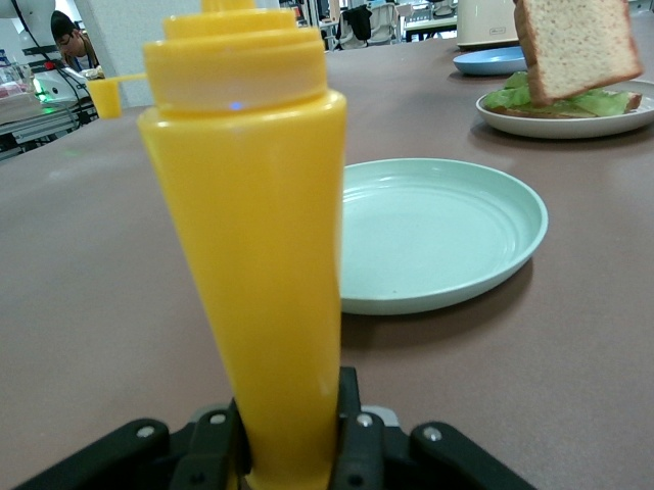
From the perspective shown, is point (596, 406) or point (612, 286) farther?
point (612, 286)

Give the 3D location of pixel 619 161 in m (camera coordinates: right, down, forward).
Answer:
(0.255, -0.075, 0.344)

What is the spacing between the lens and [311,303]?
0.086 metres

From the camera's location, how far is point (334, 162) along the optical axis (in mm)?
77

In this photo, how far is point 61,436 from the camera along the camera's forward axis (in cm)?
18.2

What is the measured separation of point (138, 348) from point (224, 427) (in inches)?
5.47

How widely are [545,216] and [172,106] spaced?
0.231m

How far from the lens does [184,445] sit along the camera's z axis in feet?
0.368

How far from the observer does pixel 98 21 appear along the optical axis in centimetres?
95.5

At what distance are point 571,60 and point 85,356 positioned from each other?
0.501 metres

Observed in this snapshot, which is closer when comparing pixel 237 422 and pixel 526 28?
pixel 237 422

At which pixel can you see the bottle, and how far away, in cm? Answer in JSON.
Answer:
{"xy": [254, 254], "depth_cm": 7.5}

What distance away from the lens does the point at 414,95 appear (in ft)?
2.267

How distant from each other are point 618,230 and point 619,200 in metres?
0.046

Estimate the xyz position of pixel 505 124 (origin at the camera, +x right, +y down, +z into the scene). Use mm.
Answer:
(191, -134, 428)

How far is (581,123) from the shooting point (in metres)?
0.375

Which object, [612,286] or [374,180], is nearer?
[612,286]

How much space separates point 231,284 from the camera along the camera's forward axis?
0.079m
